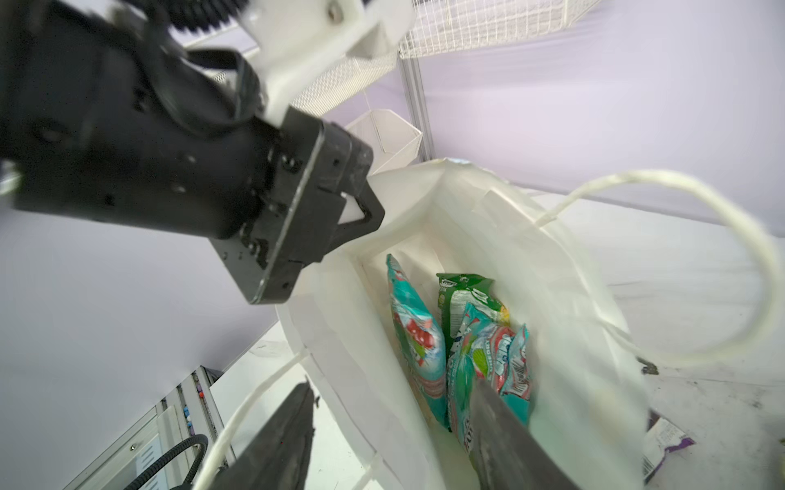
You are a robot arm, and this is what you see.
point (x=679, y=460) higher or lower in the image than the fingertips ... lower
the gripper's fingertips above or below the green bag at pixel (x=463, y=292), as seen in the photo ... below
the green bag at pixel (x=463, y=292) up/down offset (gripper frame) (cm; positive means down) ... +8.1
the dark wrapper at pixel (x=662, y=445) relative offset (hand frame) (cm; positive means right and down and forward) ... +28.3, +21.7, +9.6
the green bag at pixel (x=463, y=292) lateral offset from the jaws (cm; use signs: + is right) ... +7.7
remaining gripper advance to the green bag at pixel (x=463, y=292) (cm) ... 15.7
